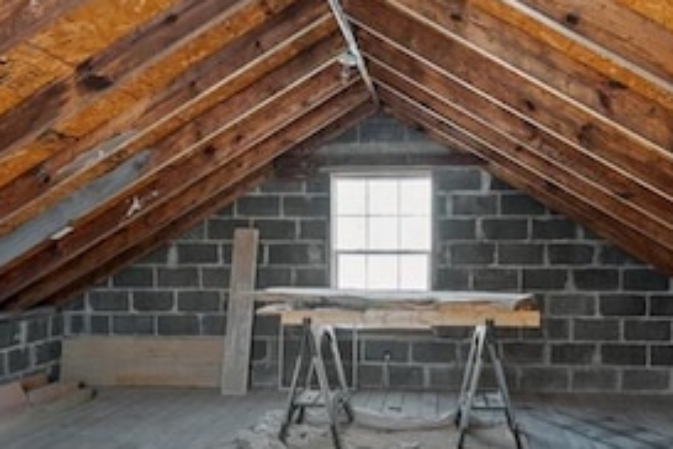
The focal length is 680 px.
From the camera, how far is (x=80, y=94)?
10.2 feet

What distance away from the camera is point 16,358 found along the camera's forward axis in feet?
20.4

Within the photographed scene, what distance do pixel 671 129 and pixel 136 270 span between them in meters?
5.52

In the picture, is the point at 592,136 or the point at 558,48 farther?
the point at 592,136

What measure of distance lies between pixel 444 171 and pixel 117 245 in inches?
119

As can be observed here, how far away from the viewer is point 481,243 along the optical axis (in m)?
6.46

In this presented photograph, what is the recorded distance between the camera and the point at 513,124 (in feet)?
13.6

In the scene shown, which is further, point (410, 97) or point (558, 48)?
point (410, 97)

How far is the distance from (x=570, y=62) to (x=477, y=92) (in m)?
1.06

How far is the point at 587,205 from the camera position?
5415 mm

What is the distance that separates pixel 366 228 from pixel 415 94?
177 centimetres

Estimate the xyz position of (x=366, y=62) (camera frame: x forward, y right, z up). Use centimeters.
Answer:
(501, 24, 116)

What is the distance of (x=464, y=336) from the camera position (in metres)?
6.39

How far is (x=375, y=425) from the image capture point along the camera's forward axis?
203 inches

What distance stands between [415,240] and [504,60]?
3.89m

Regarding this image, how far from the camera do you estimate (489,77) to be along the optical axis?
11.4 ft

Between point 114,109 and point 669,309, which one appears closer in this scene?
point 114,109

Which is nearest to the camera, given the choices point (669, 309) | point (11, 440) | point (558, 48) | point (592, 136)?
point (558, 48)

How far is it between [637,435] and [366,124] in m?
3.69

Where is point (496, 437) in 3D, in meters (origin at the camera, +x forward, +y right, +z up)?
(4.77, 1.16, -1.53)

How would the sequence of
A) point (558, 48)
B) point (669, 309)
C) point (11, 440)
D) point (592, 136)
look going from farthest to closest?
point (669, 309) > point (11, 440) > point (592, 136) > point (558, 48)

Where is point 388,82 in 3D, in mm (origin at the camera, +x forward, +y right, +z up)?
(5403, 429, 1104)

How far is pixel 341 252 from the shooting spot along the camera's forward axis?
678 cm
